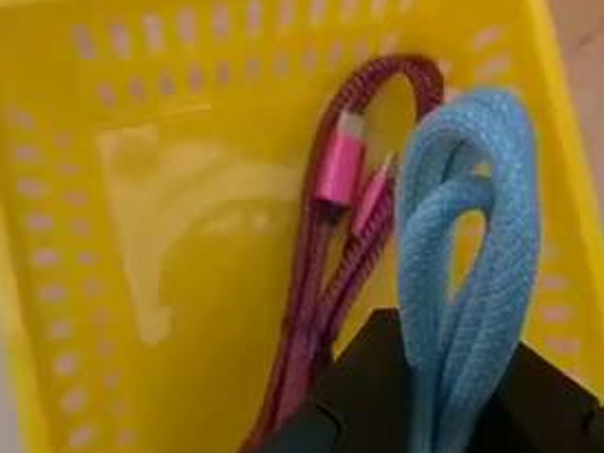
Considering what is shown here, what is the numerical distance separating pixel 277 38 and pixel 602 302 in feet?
0.290

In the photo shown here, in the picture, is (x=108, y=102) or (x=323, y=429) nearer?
(x=323, y=429)

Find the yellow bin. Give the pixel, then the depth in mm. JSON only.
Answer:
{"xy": [49, 210], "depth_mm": 145}

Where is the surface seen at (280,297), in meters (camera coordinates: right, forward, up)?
(-0.005, 0.183, -0.018)

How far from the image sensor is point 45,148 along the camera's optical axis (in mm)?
150

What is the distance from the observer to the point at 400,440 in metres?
0.067

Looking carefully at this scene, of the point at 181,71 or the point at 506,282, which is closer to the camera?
the point at 506,282

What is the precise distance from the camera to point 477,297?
7.9 cm

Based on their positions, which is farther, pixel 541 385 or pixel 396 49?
pixel 396 49

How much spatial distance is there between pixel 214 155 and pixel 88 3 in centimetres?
6.1

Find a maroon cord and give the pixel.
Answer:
(302,333)

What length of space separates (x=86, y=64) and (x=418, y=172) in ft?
0.285

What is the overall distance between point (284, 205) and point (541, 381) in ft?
0.374

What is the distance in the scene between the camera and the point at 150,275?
0.179 meters

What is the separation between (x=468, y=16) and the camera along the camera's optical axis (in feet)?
0.506

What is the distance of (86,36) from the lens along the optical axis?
0.453 feet

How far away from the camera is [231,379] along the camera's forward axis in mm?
180

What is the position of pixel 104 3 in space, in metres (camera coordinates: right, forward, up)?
(-0.035, 0.129, 0.040)

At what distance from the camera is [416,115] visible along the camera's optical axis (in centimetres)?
18.1

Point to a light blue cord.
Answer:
[462, 286]
